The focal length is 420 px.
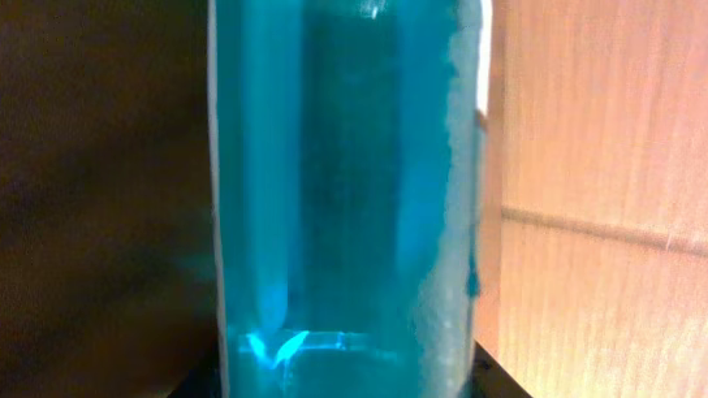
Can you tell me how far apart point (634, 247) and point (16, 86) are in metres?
0.242

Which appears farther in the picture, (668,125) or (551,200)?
(551,200)

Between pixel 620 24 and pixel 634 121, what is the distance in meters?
0.042

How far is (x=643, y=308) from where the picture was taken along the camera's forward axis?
21.7 centimetres

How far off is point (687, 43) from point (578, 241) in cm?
9.9

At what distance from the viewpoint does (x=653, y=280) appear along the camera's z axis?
210mm

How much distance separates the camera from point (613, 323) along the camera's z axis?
0.228 meters

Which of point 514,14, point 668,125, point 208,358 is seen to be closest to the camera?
point 208,358

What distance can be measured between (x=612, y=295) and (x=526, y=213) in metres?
0.059

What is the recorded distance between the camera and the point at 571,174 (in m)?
0.216

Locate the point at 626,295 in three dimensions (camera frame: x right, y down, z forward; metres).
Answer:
(0.138, 0.049, 0.220)

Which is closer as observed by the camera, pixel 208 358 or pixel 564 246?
pixel 208 358

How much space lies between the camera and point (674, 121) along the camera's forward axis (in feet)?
0.599

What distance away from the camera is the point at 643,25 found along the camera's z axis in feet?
0.582

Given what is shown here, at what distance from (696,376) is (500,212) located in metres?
0.121

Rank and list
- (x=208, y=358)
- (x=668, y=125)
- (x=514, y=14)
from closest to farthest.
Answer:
(x=208, y=358) < (x=668, y=125) < (x=514, y=14)

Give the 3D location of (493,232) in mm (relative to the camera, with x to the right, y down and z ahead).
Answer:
(81, 19, 250)

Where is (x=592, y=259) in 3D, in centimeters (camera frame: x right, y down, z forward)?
(12.3, 3.1, 22.4)

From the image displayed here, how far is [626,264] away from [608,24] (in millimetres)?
114

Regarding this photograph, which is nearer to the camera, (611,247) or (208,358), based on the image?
(208,358)

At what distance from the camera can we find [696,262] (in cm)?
19.7

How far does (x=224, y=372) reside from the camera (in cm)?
7.2

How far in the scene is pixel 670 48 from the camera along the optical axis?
0.175 m
